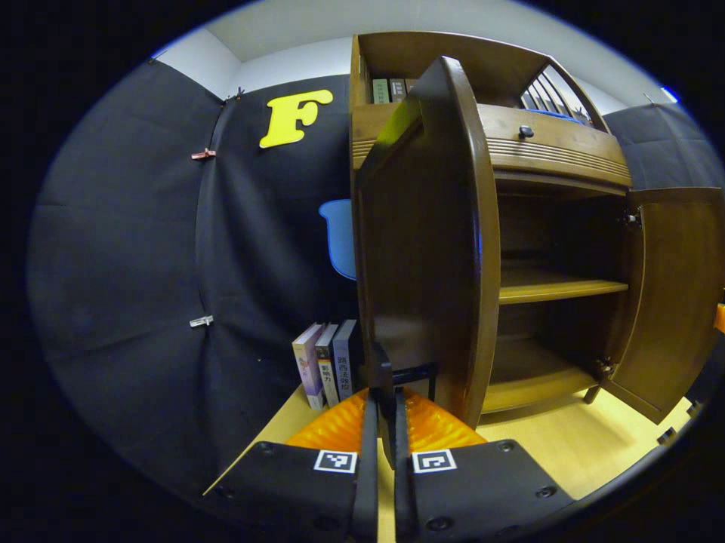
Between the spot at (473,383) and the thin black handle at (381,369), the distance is 49 mm.
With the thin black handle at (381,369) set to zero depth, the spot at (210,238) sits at 666 mm.
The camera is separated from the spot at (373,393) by 121 mm.
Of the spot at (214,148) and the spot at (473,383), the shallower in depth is the spot at (473,383).
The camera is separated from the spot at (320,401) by 578 mm.
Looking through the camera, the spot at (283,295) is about 845 mm away.
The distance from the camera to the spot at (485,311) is 92 mm.
